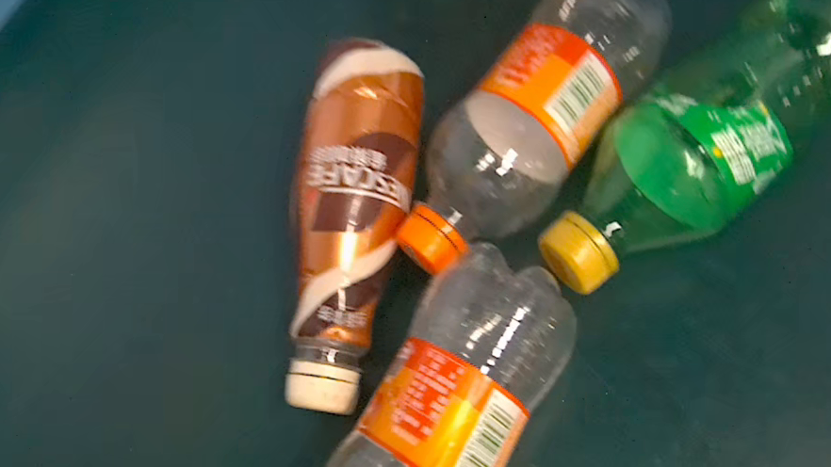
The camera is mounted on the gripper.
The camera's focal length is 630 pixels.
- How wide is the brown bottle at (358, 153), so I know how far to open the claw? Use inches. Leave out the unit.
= 1.9
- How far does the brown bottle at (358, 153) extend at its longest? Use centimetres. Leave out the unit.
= 16.1
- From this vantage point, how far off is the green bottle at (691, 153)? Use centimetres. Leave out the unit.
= 25.3
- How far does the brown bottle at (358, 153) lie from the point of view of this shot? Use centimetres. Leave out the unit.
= 28.8
